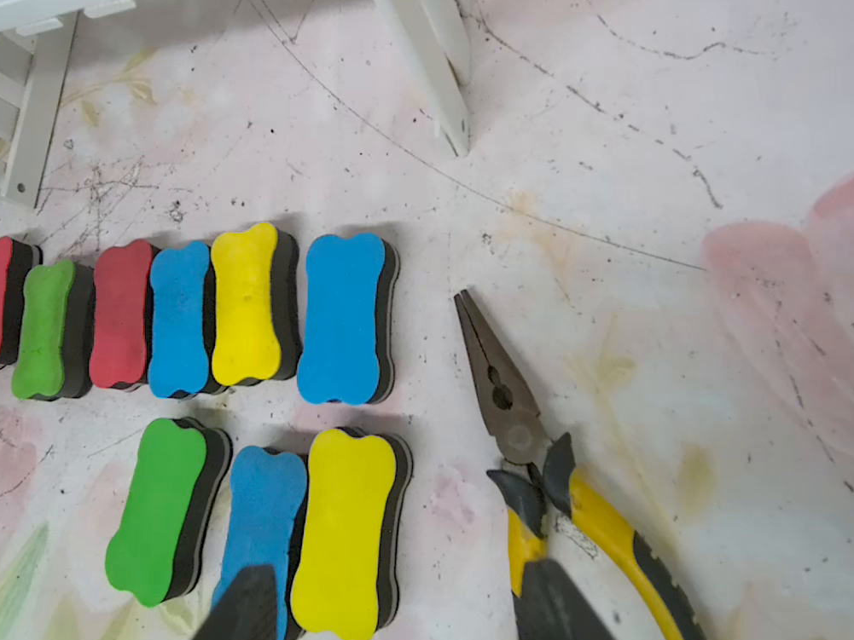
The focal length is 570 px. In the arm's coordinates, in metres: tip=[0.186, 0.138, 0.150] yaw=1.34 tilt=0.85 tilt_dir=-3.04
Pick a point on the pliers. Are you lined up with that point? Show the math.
Pliers: pixel (538, 478)
Spot straight below the gripper: (518, 531)
Offset right in the picture ~ 0.007 m
Offset up in the picture ~ 0.017 m
Picture right, in the arm's axes = (cos(yaw), sin(yaw)) = (cos(1.34), sin(1.34)) = (0.229, 0.973)
Picture up, in the arm's axes = (-sin(yaw), cos(yaw)) = (-0.973, 0.229)
Move = offset right * picture right + offset up * picture up = 0.007 * (0.229, 0.973) + 0.017 * (-0.973, 0.229) = (-0.015, 0.011) m
Goal = tip + move = (0.186, 0.138) + (-0.015, 0.011) = (0.171, 0.149) m
Distance to move = sqrt((-0.015)**2 + 0.011**2) = 0.019 m
Lined up (within 0.02 m)? 0.019 < 0.02, so yes
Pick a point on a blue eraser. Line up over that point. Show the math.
Blue eraser: pixel (271, 475)
Spot straight below the gripper: (518, 531)
Offset right in the picture ~ -0.102 m
Offset up in the picture ~ 0.017 m
Picture right, in the arm's axes = (cos(yaw), sin(yaw)) = (cos(1.34), sin(1.34)) = (0.229, 0.973)
Picture up, in the arm's axes = (-sin(yaw), cos(yaw)) = (-0.973, 0.229)
Move = offset right * picture right + offset up * picture up = -0.102 * (0.229, 0.973) + 0.017 * (-0.973, 0.229) = (-0.040, -0.095) m
Goal = tip + move = (0.186, 0.138) + (-0.040, -0.095) = (0.146, 0.043) m
Distance to move = sqrt((-0.040)**2 + (-0.095)**2) = 0.103 m
Lined up to begin with (within 0.02 m)? 0.103 >= 0.02, so no
